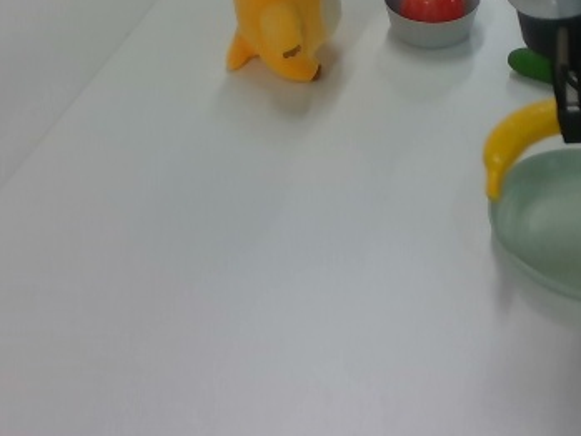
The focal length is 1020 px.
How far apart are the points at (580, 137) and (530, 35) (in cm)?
13.5
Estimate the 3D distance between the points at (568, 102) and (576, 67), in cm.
3.0
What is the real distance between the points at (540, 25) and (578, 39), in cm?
3.2
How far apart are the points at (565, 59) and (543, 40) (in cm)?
2.4
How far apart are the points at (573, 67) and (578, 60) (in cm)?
0.8
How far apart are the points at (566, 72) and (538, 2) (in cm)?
8.7
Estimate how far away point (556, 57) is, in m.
0.829
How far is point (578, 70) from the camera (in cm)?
83.4
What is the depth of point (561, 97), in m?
0.880
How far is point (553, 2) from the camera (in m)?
0.776
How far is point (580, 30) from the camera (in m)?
0.804
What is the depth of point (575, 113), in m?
0.832
